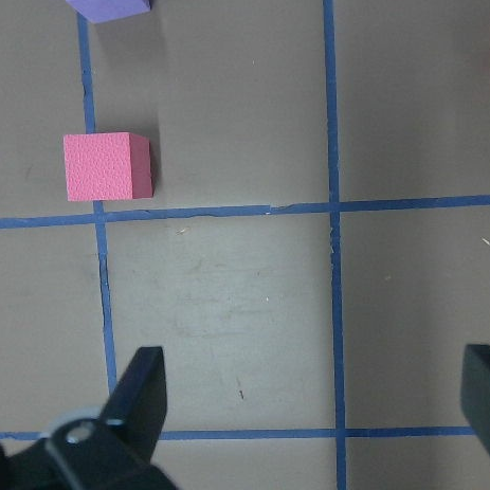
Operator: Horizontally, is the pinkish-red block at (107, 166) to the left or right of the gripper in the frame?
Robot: left
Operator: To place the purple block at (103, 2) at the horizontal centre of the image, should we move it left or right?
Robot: right
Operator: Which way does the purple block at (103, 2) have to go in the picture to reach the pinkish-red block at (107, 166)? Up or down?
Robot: down
